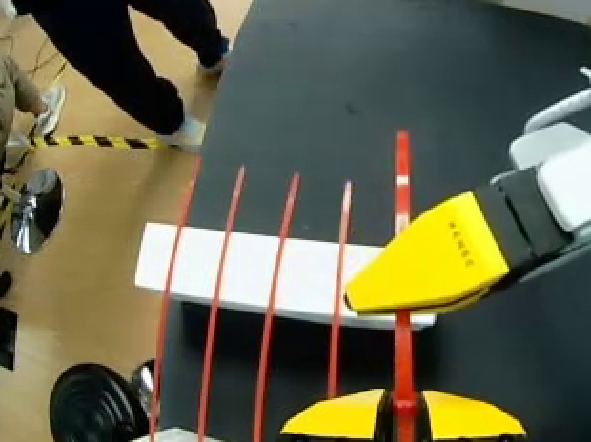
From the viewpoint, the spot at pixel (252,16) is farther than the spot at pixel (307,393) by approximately 7.8 in.
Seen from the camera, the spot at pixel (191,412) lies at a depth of 16.7 in.
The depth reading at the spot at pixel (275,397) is 16.3 in.
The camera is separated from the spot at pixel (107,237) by 56.5 in.
